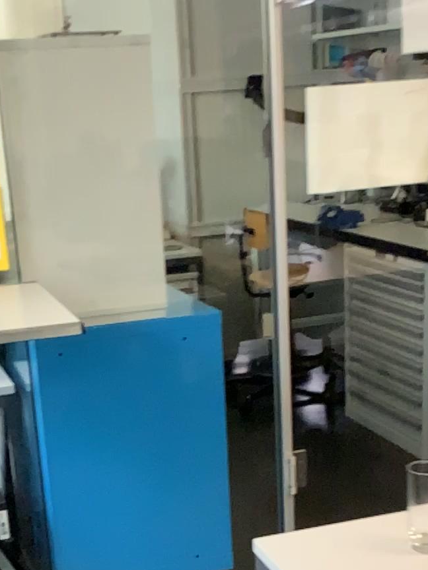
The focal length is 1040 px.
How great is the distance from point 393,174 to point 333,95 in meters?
0.31

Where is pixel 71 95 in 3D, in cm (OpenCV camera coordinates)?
(-39, -51, 292)

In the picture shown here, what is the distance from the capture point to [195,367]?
126 inches

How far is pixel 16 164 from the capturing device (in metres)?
2.89

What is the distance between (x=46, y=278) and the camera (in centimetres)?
297

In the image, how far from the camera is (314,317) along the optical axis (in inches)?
193

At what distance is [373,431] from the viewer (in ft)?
15.6

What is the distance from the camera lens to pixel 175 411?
3.18 meters

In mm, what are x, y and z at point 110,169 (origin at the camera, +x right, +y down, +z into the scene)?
(-290, -322, 2992)

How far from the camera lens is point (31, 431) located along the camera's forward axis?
300cm

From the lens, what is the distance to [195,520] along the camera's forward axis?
326cm

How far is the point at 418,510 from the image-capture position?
78.7 inches

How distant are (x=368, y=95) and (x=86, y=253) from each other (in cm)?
98

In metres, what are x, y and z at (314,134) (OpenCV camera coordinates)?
(0.31, -0.46, 3.30)
